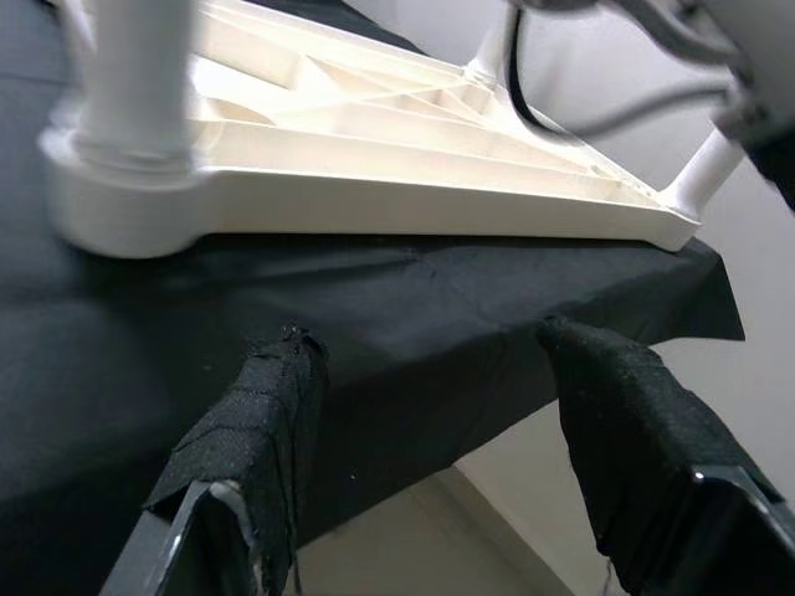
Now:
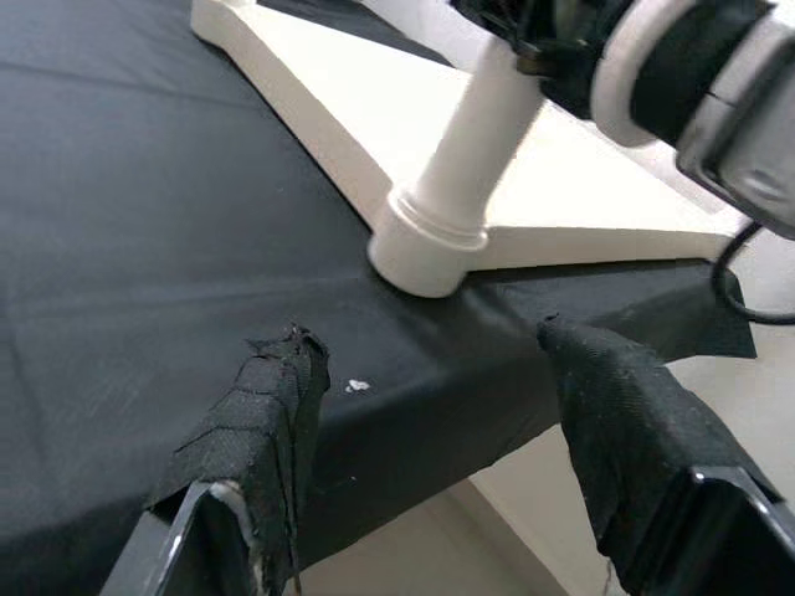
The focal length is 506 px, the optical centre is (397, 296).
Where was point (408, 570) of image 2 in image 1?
[397, 569]
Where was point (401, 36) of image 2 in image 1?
[372, 25]
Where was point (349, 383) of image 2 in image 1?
hidden
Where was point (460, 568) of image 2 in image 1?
[451, 565]
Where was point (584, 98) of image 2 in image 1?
moved
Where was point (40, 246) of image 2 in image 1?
out of view
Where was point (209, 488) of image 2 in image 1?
on the gripper
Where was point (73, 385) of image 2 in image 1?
out of view
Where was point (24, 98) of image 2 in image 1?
out of view
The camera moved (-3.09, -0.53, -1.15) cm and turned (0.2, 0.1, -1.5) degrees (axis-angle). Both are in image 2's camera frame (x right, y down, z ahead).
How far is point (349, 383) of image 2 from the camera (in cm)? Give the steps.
Same point in image 1: hidden, so can't triangulate
Estimated depth ≈ 19.2 cm
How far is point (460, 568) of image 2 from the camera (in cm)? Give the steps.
Same point in image 1: (451, 565)
Lens distortion: small
Without the rotation = (451, 565) rotated by (-0.2, -0.1, 1.5) degrees = (443, 569)
Disparity in x = 443 - 460 = -17 px
Pixels from centre = 443 - 397 = 46 px
Depth = (focal length * move right - pixels from centre * move ahead) / disparity = (506 * (-3.09) - 46 * (-1.15)) / (-17) = (-1563.54 - (-52.9)) / (-17) = -1510.64 / (-17) = 88.9 cm
